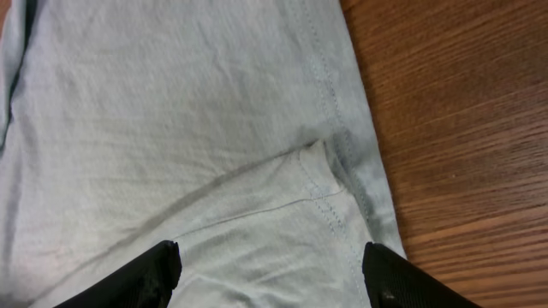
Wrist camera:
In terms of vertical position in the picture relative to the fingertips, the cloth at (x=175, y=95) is further up.
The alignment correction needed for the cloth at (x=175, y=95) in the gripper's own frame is 6.0 centimeters to the left and 3.2 centimeters up.
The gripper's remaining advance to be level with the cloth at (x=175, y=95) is 9.9 centimeters.
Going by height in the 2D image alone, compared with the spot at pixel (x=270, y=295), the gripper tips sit higher.
